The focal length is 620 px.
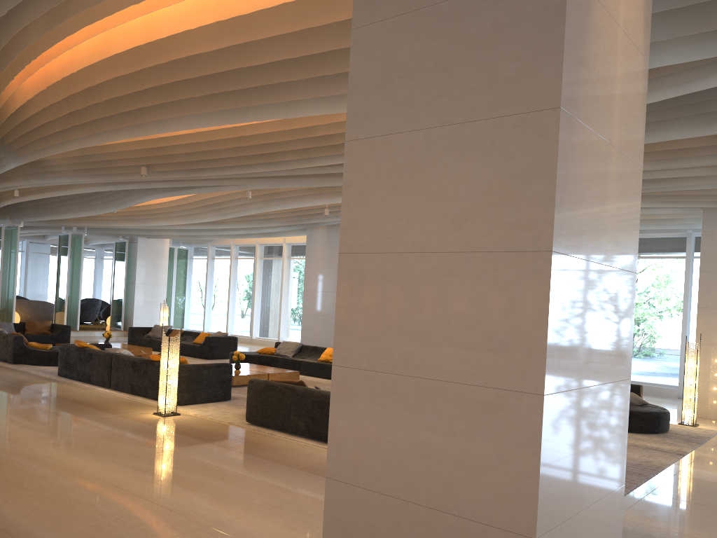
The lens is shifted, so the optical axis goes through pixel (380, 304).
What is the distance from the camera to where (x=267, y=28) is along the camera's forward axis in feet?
17.4

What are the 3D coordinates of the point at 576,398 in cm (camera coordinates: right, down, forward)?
(95, 45, 299)

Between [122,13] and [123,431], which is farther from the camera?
[123,431]

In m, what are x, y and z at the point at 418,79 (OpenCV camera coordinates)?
(0.20, -1.15, 3.17)

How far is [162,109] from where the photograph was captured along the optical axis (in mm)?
7106

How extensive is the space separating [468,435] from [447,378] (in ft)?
0.93

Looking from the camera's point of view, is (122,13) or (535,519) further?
(122,13)

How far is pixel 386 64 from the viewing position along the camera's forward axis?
330 centimetres

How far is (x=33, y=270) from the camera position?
26.4 metres

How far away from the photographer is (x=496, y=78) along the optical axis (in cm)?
289

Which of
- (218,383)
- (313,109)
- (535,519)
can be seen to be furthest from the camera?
(218,383)

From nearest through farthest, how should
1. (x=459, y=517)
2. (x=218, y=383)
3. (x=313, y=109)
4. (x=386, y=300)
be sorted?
(x=459, y=517) < (x=386, y=300) < (x=313, y=109) < (x=218, y=383)

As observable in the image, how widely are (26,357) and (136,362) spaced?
14.5ft

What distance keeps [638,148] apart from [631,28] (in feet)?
2.12

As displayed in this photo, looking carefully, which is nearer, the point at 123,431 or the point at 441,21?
the point at 441,21

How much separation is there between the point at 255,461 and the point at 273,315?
15.4 metres

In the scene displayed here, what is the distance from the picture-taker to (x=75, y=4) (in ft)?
16.8

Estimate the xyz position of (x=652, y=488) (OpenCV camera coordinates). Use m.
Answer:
(2.60, 1.76, 5.94)

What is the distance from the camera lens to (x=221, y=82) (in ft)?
20.6

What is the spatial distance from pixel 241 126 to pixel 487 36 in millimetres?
6307

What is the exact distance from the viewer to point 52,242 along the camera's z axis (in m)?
26.5

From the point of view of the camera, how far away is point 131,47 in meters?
5.93

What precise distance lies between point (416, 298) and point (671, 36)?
2.89 meters
